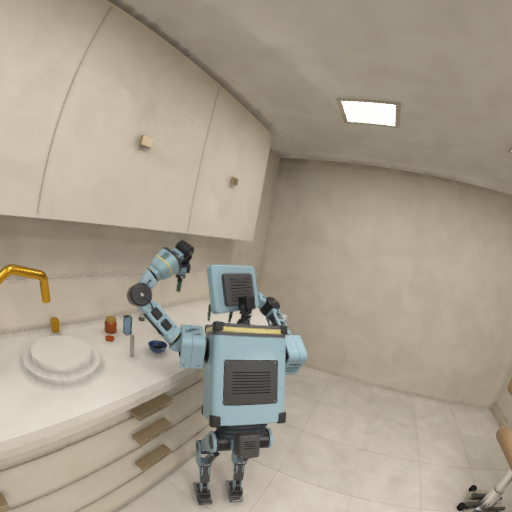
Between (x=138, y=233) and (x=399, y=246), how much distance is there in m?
2.912

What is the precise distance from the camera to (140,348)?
1.383 m

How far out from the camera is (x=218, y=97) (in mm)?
1804

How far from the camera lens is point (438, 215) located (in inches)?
106.78

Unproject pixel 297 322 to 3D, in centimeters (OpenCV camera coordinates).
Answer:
(58.1, 93.1, 355.7)

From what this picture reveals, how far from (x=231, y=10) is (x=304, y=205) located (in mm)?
2755

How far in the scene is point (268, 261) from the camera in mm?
3767

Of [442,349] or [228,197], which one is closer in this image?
[228,197]

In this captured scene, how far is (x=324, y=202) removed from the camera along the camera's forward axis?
11.160ft

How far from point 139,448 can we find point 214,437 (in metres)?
0.532

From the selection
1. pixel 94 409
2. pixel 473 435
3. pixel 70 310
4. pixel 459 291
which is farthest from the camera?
pixel 459 291

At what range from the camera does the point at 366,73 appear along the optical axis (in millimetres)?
1323

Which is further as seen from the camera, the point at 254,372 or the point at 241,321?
the point at 241,321

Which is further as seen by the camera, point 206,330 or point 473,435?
point 473,435

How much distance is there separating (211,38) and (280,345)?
182.2 centimetres

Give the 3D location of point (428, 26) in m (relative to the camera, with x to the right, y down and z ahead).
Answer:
(0.848, -1.129, 0.725)

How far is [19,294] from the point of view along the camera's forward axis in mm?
1045

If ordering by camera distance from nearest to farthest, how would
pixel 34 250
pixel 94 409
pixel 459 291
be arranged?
pixel 94 409
pixel 34 250
pixel 459 291

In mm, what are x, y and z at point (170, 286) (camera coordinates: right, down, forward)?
(-757, 270, 2226)

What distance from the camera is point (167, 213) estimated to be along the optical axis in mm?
1659

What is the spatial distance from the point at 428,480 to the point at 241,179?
3.244m

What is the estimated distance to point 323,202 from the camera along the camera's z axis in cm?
340.8

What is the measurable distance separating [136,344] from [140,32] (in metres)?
1.887
